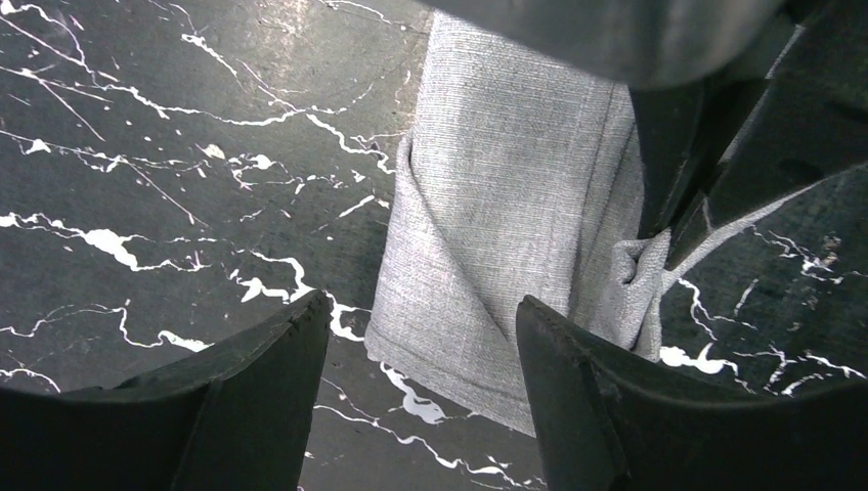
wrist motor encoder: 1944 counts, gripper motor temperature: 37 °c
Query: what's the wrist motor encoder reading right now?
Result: the wrist motor encoder reads 1944 counts.
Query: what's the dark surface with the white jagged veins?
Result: a marble-look surface
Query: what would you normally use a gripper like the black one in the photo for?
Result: picking up and holding things
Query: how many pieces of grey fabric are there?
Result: one
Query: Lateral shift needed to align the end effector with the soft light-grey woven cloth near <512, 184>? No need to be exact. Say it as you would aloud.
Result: Right: thirty-five millimetres
